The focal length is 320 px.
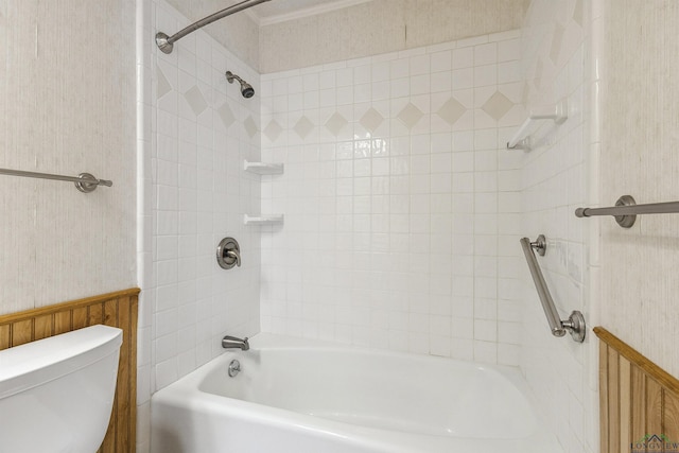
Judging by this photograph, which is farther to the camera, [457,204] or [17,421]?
[457,204]

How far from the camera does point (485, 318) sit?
1.65 m

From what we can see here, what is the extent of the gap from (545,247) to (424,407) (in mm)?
1024

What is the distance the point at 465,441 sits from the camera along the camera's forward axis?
40.4 inches

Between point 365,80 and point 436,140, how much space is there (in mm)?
547

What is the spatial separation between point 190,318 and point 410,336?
3.74 ft

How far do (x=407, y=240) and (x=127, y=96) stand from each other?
4.69 feet

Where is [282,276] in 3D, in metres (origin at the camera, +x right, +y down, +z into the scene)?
(-0.36, 0.32, 2.03)

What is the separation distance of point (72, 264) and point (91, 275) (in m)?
0.07

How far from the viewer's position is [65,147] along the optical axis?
1.02 meters

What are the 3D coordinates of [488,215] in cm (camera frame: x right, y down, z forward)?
(77, -5, 164)

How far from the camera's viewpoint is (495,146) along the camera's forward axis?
1.62 metres

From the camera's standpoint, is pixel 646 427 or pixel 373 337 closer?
pixel 646 427

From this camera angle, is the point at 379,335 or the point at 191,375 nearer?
the point at 191,375

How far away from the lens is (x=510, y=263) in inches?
63.5

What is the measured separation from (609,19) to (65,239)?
164 centimetres

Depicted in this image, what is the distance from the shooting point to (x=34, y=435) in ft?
2.57

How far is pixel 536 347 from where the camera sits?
133 cm

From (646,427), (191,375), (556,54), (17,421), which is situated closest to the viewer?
(646,427)

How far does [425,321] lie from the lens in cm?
175

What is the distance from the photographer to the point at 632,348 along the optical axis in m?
0.68

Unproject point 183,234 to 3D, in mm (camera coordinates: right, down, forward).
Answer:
(-709, 38, 1448)

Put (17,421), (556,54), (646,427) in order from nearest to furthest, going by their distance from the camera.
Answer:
(646,427) < (17,421) < (556,54)
